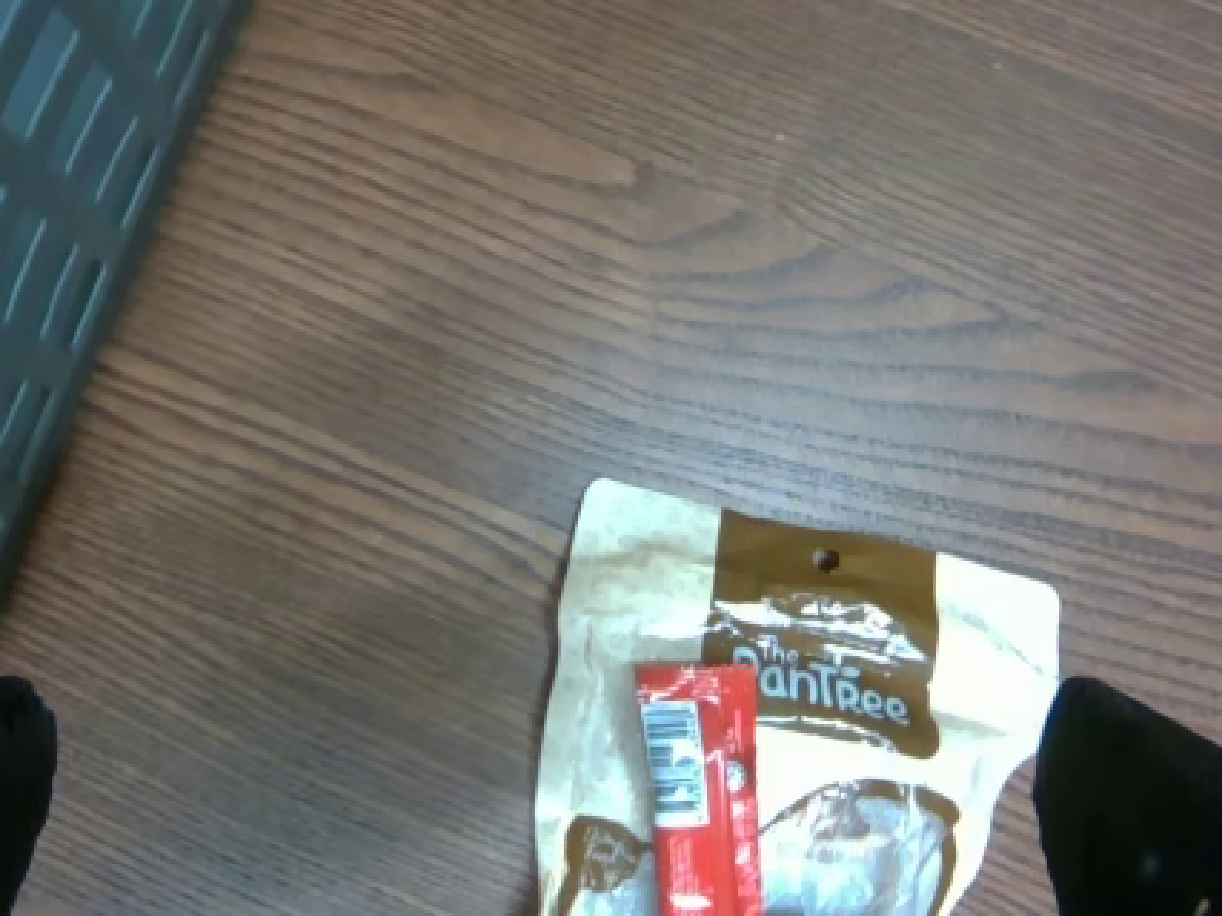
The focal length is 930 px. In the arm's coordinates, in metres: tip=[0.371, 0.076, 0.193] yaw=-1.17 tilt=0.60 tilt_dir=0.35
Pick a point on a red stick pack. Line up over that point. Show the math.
Red stick pack: pixel (693, 697)
Going straight down, the gripper lands at: (501, 603)
Offset right in the picture ≈ 0.054 m
Offset up in the picture ≈ -0.024 m
Picture right, in the arm's axes = (cos(yaw), sin(yaw)) = (cos(-1.17), sin(-1.17)) = (0.390, -0.921)
Picture up, in the arm's axes = (-sin(yaw), cos(yaw)) = (0.921, 0.390)
Move = offset right × picture right + offset up × picture up = 0.054 × (0.390, -0.921) + (-0.024) × (0.921, 0.390) = (-0.001, -0.059) m
New position = tip + move = (0.371, 0.076) + (-0.001, -0.059) = (0.370, 0.017) m
Distance to move = √((-0.001)² + (-0.059)²) = 0.059 m
Lined up before the move (within 0.02 m)? 0.059 ≥ 0.02, so no
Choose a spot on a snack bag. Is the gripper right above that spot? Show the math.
Snack bag: pixel (891, 639)
Going straight down, the gripper lands at: (501, 603)
Offset right in the picture ≈ 0.117 m
Offset up in the picture ≈ -0.009 m
Picture right, in the arm's axes = (cos(yaw), sin(yaw)) = (cos(-1.17), sin(-1.17)) = (0.390, -0.921)
Picture up, in the arm's axes = (-sin(yaw), cos(yaw)) = (0.921, 0.390)
Move = offset right × picture right + offset up × picture up = 0.117 × (0.390, -0.921) + (-0.009) × (0.921, 0.390) = (0.037, -0.111) m
New position = tip + move = (0.371, 0.076) + (0.037, -0.111) = (0.408, -0.035) m
Distance to move = √(0.037² + (-0.111)²) = 0.117 m
Lined up (within 0.02 m)? 0.117 ≥ 0.02, so no
